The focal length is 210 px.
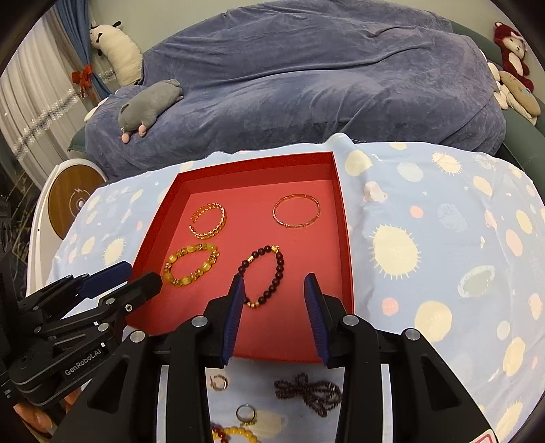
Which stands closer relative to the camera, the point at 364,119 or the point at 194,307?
the point at 194,307

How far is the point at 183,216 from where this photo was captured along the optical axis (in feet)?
1.032

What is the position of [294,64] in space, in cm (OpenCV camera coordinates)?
(10.5, -83.4, 82.6)

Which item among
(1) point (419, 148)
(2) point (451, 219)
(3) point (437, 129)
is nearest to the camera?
(2) point (451, 219)

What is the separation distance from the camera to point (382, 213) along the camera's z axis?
0.757 feet

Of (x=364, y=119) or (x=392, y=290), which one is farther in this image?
(x=364, y=119)

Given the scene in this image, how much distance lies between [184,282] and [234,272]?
6.7 cm

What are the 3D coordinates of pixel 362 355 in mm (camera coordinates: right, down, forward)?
(30, 42, 57)

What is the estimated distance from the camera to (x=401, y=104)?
1.879 ft

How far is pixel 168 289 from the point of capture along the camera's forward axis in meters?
0.241

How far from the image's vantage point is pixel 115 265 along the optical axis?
0.148 m

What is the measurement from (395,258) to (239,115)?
73.9cm

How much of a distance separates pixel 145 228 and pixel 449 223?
18.62 inches

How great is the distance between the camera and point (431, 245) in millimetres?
201

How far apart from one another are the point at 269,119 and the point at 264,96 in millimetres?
108

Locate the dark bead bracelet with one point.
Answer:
(263,278)

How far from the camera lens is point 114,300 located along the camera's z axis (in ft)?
0.311

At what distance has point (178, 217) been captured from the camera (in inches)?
12.10
